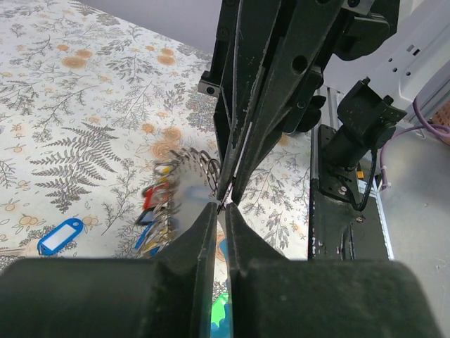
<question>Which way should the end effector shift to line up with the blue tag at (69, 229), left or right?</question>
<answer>Confirmed: left.</answer>
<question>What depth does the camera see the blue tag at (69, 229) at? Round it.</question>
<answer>Looks like 12 inches.</answer>
